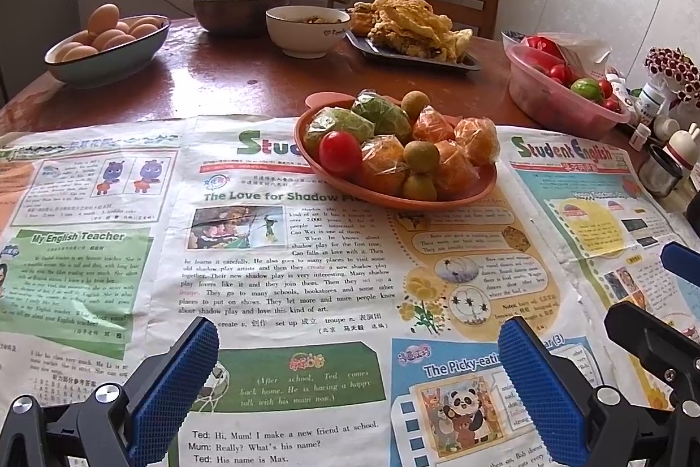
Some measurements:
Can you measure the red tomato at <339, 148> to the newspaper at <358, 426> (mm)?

~157 mm

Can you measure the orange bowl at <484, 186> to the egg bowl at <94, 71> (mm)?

~429 mm

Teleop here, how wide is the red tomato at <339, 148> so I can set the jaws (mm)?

Somewhere near 27 mm.

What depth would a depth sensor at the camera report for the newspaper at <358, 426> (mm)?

Somewhere near 142 mm.

